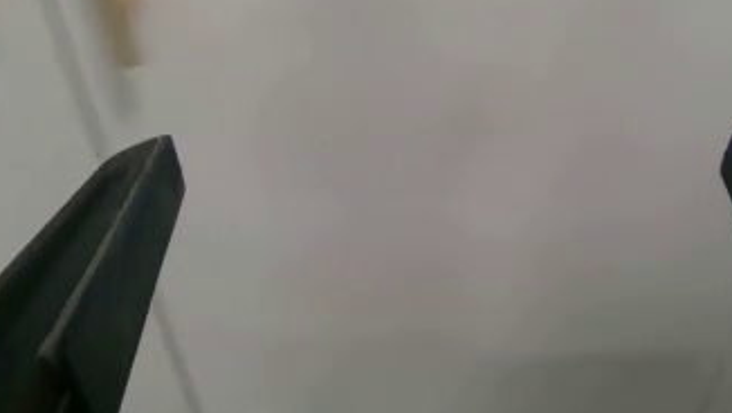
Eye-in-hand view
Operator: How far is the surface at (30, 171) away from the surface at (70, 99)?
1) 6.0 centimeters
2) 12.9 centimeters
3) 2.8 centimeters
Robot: 1)
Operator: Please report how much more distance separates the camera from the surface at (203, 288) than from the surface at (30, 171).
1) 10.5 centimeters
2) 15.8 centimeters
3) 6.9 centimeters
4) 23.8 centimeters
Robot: 3)
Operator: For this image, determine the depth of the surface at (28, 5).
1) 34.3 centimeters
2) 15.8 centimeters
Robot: 1)
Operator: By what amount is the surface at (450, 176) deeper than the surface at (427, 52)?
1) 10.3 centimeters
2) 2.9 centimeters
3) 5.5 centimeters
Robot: 3)
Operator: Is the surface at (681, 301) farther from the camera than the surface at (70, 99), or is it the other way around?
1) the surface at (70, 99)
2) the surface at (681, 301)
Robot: 2)
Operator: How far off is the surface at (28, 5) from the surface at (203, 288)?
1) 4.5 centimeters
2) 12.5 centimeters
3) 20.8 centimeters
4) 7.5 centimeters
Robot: 3)
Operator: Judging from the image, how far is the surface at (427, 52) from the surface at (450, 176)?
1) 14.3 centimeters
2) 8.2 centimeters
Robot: 2)
